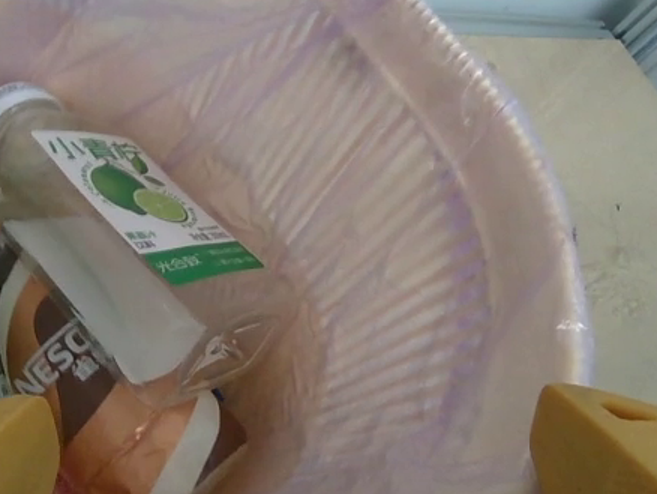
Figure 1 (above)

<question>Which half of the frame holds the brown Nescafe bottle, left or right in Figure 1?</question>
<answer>left</answer>
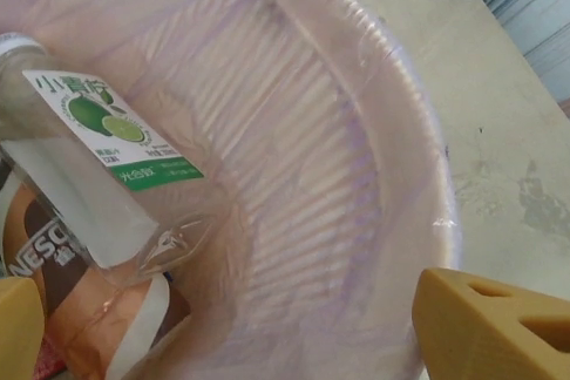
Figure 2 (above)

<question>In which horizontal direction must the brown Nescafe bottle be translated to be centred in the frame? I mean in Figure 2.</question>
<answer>right</answer>
